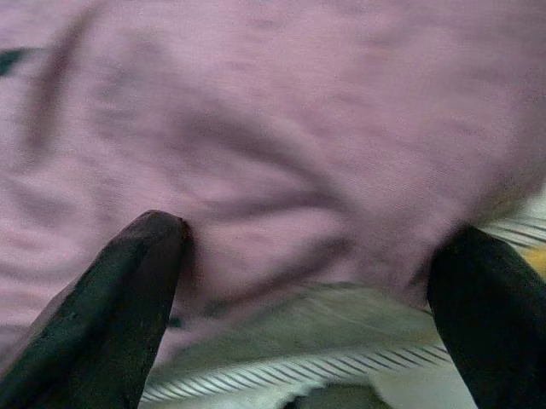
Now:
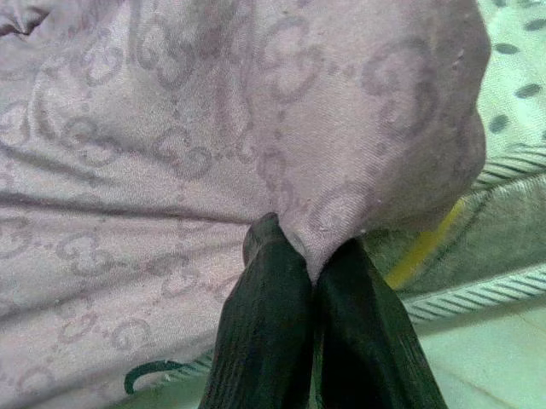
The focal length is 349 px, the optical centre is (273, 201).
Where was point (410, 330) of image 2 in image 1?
on the gripper
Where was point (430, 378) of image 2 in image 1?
on the gripper
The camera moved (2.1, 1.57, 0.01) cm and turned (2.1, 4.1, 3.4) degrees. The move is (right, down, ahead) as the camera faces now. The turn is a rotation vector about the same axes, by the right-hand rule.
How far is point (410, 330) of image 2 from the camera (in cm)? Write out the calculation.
Match in image 1: it moves with the camera, so can't triangulate
Depth by eye ~ 6.4 cm
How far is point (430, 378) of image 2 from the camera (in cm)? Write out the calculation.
Match in image 1: it moves with the camera, so can't triangulate
Depth by eye ~ 5.8 cm
